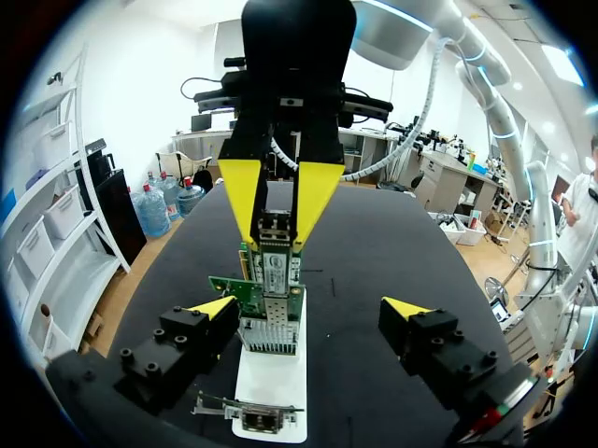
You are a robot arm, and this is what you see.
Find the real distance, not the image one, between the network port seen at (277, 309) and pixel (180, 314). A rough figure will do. Approximately 76 mm
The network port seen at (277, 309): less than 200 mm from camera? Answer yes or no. Yes
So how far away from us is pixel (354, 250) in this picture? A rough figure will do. Approximately 383 mm
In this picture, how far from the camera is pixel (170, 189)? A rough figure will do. Approximately 1498 mm
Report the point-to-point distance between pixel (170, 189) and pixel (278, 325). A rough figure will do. Approximately 1908 mm
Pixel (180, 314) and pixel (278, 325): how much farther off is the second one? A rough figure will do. Approximately 79 mm
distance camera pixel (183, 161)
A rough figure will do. Approximately 1583 mm
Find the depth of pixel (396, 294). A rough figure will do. Approximately 296 mm
